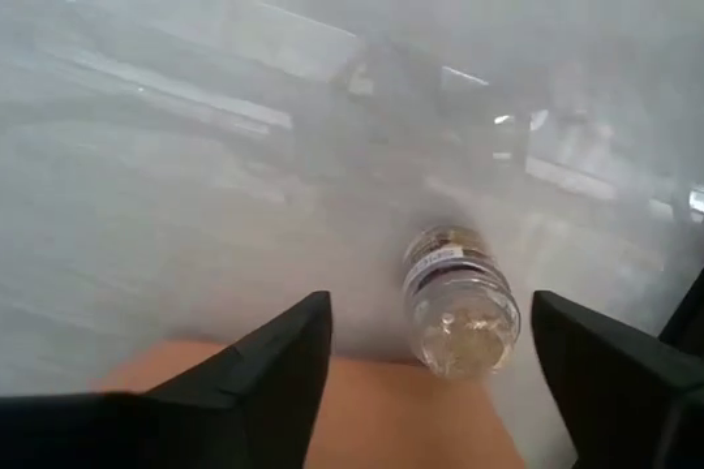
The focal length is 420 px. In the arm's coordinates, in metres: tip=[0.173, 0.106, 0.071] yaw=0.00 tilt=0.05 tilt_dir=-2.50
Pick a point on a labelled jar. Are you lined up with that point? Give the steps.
Labelled jar: at (459, 304)
Where the gripper would land: (425, 207)
Offset right in the image ≈ 0.010 m
Offset up in the image ≈ -0.014 m
Image right, in the arm's axes = (cos(yaw), sin(yaw)) = (cos(0.00), sin(0.00)) = (1.000, 0.000)
Image up, in the arm's axes = (-sin(yaw), cos(yaw)) = (0.000, 1.000)
Move = offset right * image right + offset up * image up = 0.010 * (1.000, 0.000) + (-0.014) * (0.000, 1.000) = (0.010, -0.014) m
Goal = tip + move = (0.173, 0.106) + (0.010, -0.014) = (0.183, 0.092) m
Distance to move = sqrt(0.010^2 + (-0.014)^2) = 0.017 m
Lined up (within 0.02 m)? 0.017 < 0.02, so yes
